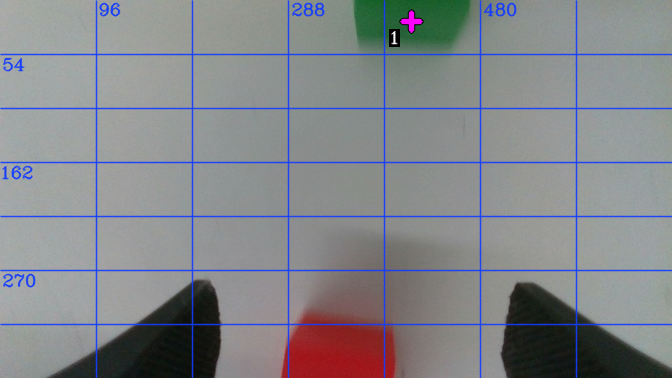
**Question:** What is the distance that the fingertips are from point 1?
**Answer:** 158 millimeters

